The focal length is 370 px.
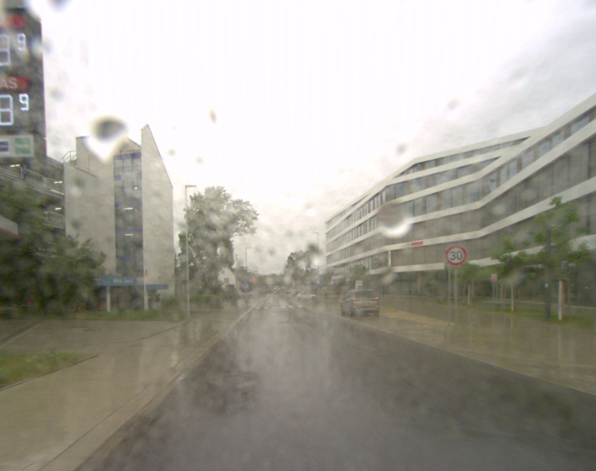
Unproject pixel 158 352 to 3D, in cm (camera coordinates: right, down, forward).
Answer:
(-402, 331, 973)

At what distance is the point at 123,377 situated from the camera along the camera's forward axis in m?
6.71

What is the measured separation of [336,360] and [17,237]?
66.0 ft

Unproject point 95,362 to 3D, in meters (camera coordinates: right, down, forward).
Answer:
(-4.85, 2.99, 7.93)

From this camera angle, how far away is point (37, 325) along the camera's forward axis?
57.1ft

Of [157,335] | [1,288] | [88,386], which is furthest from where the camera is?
[1,288]

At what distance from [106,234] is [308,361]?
38507mm

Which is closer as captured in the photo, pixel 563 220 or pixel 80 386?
pixel 80 386

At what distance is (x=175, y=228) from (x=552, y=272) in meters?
46.0

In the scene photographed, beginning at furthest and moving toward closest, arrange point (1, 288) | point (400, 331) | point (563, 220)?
1. point (1, 288)
2. point (563, 220)
3. point (400, 331)

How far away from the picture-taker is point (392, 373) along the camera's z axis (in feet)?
24.4

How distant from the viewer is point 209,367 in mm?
7966

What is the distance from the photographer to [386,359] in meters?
8.80

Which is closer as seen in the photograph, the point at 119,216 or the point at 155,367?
the point at 155,367

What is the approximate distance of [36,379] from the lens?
5898 mm

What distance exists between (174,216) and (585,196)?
45.8 meters

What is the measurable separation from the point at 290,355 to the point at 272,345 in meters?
2.12

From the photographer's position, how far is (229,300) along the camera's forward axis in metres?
51.3

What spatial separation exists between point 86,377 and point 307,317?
2186 inches

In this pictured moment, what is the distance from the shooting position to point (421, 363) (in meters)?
8.35

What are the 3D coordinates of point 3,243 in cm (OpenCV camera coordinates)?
(-1932, 47, 2233)

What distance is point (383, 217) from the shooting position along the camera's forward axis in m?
79.5

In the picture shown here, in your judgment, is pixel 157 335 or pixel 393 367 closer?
pixel 393 367
